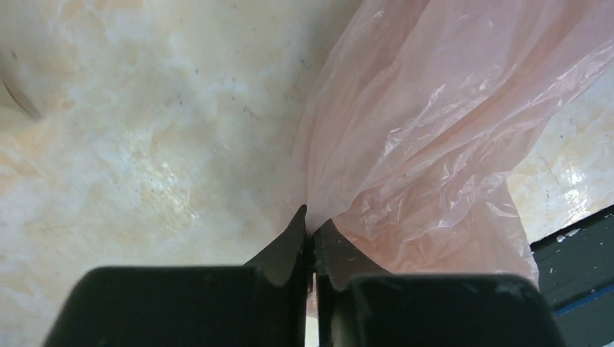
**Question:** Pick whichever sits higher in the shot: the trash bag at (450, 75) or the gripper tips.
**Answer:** In the shot, the trash bag at (450, 75) appears higher than the gripper tips.

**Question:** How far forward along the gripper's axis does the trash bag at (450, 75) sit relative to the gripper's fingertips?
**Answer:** About 2.4 in.

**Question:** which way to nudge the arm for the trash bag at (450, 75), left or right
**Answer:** My answer: right.

